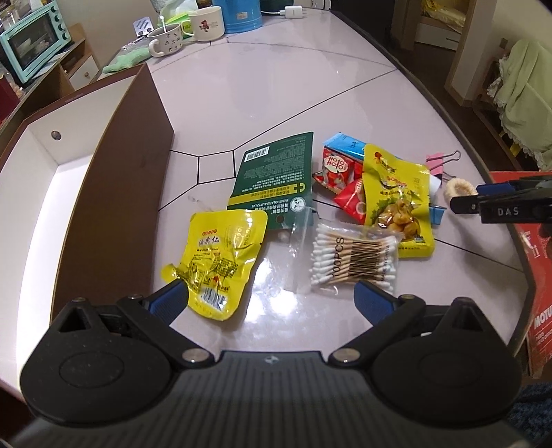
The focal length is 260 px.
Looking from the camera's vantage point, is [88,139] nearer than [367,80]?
Yes

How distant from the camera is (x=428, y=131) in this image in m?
0.320

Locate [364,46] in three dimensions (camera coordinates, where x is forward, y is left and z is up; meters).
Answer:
(0.476, -0.218, 0.411)

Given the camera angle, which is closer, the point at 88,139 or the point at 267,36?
the point at 88,139

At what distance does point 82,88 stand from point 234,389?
378 millimetres

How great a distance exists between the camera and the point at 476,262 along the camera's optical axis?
21.9 centimetres

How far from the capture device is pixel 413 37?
1.824m

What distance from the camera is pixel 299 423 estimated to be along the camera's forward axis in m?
0.038

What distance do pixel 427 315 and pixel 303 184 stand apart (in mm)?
172

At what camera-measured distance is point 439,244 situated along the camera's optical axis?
234 mm

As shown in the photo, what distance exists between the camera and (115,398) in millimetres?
38

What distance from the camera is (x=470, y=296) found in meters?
0.202

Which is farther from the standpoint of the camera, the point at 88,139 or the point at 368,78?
the point at 368,78

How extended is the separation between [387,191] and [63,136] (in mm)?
460

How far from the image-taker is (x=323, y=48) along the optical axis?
46.3 centimetres

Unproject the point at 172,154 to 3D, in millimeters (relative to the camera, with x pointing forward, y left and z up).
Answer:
(322, 136, 89)

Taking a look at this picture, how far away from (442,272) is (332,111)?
26.2cm
